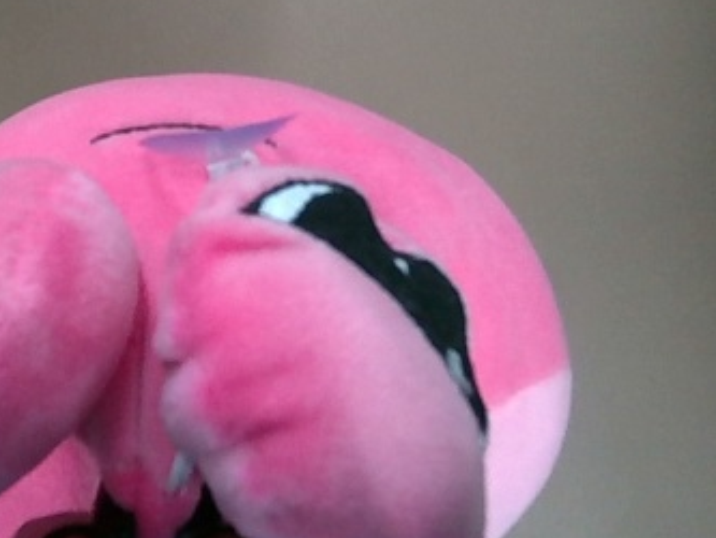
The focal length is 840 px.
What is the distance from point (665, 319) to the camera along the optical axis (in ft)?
1.577

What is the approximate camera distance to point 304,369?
10.0cm

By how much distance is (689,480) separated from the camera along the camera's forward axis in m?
0.512

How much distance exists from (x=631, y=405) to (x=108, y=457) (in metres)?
0.413

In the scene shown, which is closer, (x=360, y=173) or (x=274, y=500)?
(x=274, y=500)

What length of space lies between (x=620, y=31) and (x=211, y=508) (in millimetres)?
374

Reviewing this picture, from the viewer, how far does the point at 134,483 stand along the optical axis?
127 millimetres

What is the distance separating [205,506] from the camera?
13.3 cm

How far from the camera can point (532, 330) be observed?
0.210 metres

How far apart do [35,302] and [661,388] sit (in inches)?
17.50

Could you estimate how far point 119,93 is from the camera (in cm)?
17.2

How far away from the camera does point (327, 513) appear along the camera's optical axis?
9.4 centimetres

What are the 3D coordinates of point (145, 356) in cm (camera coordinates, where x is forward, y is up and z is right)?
(12.0, -1.3, -3.1)

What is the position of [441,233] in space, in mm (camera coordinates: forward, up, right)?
(196, 9, 18)

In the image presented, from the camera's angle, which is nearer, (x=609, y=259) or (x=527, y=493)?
(x=527, y=493)

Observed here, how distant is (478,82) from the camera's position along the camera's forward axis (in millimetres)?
428

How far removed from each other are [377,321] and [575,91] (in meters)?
0.362

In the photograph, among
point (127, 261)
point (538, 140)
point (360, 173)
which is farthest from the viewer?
point (538, 140)

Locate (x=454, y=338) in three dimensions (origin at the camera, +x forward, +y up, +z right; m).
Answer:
(0.116, -0.009, 0.012)

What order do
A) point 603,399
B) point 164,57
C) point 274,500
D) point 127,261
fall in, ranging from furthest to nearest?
point 603,399, point 164,57, point 127,261, point 274,500

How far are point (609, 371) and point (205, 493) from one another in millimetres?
388

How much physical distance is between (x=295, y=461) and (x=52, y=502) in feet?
0.201

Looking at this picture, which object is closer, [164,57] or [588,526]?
[164,57]
